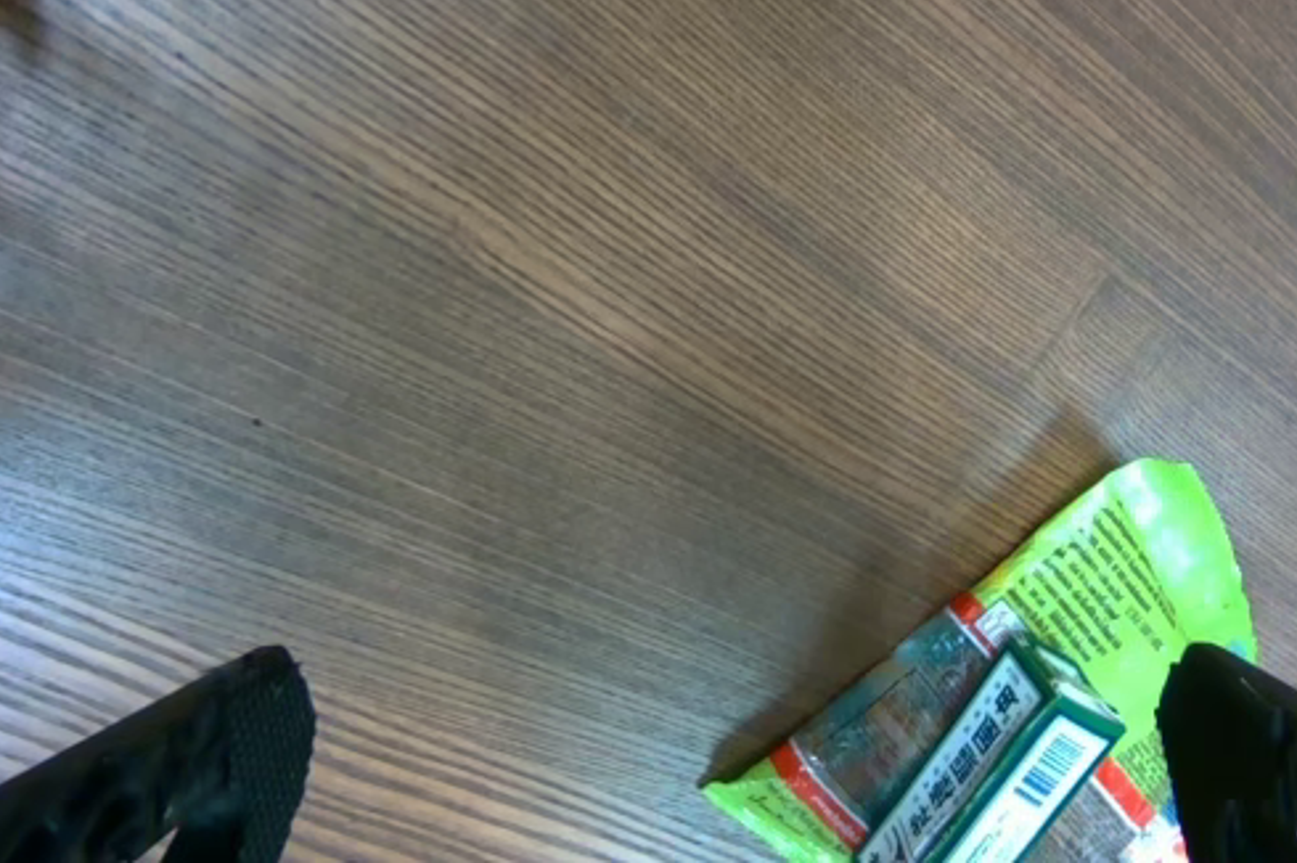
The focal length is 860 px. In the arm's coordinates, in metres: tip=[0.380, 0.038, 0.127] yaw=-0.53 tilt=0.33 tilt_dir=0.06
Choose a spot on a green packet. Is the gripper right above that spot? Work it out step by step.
Green packet: pixel (1118, 583)
Where the gripper would land: (591, 374)
Error right in the image ≈ 0.159 m
Error up in the image ≈ -0.073 m
Image right, in the arm's axes = (cos(yaw), sin(yaw)) = (cos(-0.53), sin(-0.53)) = (0.863, -0.506)
Image up, in the arm's axes = (-sin(yaw), cos(yaw)) = (0.506, 0.863)
Move = error right × image right + error up × image up = 0.159 × (0.863, -0.506) + (-0.073) × (0.506, 0.863) = (0.100, -0.143) m
Target = tip + move = (0.380, 0.038) + (0.100, -0.143) = (0.480, -0.105) m
Distance to move = √(0.100² + (-0.143)²) = 0.174 m
Lined up (within 0.02 m)? 0.174 ≥ 0.02, so no
